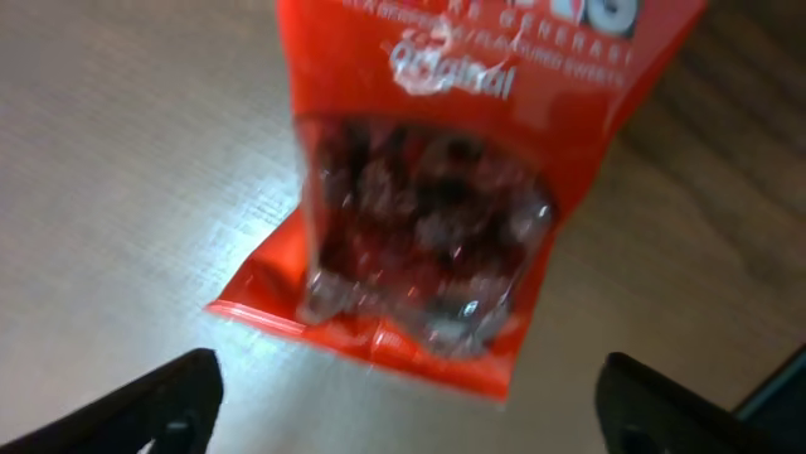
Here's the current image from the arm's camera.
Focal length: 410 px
move needed by the fingertips to reach the red packet, gripper frame -> Left 6 mm; up 11 mm; forward 25 mm.
